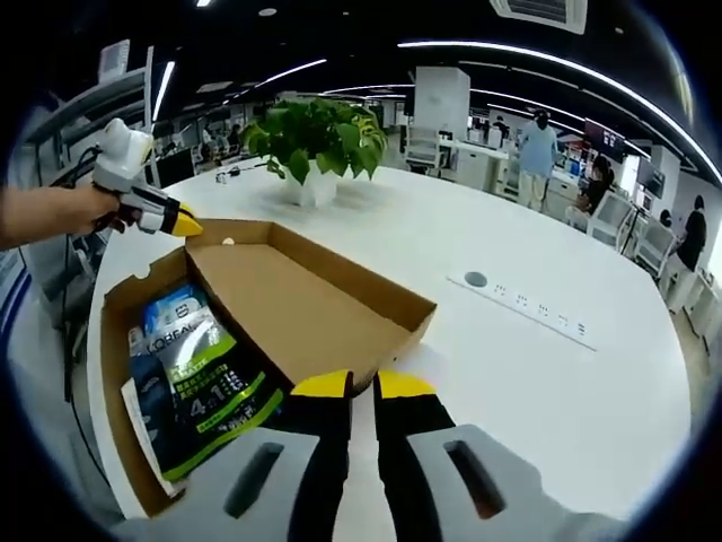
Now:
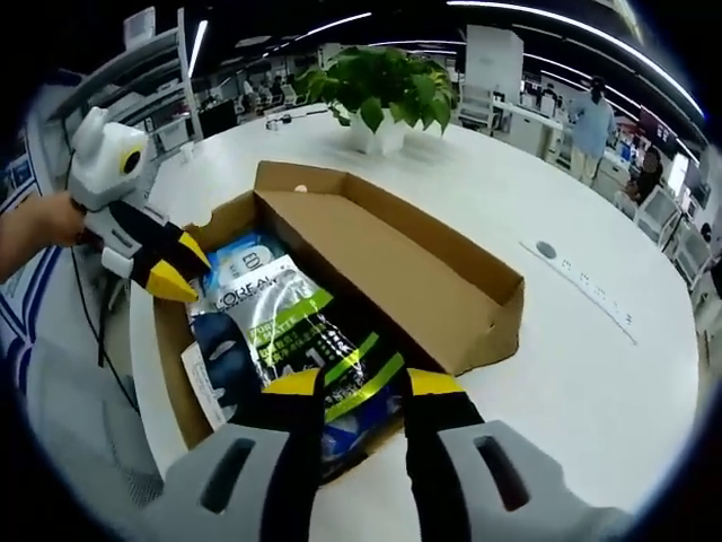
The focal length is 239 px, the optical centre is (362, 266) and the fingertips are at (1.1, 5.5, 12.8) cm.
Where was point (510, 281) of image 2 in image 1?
[422, 310]
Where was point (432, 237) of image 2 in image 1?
[347, 278]
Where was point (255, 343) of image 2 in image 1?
[174, 380]
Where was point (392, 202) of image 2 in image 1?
[311, 248]
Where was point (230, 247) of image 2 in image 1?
[168, 299]
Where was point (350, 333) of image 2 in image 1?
[243, 373]
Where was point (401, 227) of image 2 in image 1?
[318, 271]
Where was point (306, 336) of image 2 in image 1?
[212, 375]
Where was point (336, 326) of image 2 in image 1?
[235, 367]
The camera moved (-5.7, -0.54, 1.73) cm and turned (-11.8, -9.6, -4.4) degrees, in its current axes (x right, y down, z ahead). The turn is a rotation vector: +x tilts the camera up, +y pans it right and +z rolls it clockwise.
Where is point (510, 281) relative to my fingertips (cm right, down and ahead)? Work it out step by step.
In image 1: (422, 310)
Lens distortion: too large to triangulate
Depth ≈ 21.7 cm
Right of the camera ≈ 15.7 cm
Down from the camera ≈ 1.6 cm
Offset = (right, down, depth) − fingertips = (15.7, 1.6, 21.7) − (1.1, 5.5, 12.8) = (14.6, -3.9, 8.9) cm
Between the fingers? no
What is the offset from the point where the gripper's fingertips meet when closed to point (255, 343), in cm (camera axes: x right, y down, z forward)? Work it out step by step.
In image 1: (174, 380)
Lens distortion: too large to triangulate
Depth ≈ 15.6 cm
Right of the camera ≈ -7.8 cm
Down from the camera ≈ 5.7 cm
Offset = (right, down, depth) − fingertips = (-7.8, 5.7, 15.6) − (1.1, 5.5, 12.8) = (-8.9, 0.2, 2.8) cm
Between the fingers? no
